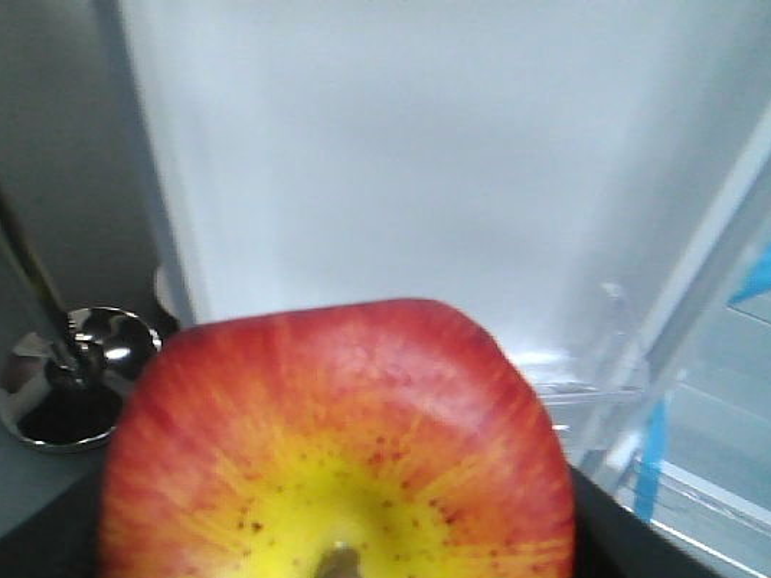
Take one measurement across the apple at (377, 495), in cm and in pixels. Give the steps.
True size ~ 5.9 cm
Edges: (104, 495), (572, 495)
Size in the image = 572 - 104 = 468 px
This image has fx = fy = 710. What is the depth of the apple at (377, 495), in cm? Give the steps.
Depth = focal length * true size / size in the image = 710 * 5.9 / 468 = 9.0 cm
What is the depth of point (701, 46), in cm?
35.5
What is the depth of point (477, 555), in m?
0.09
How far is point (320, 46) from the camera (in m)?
0.35
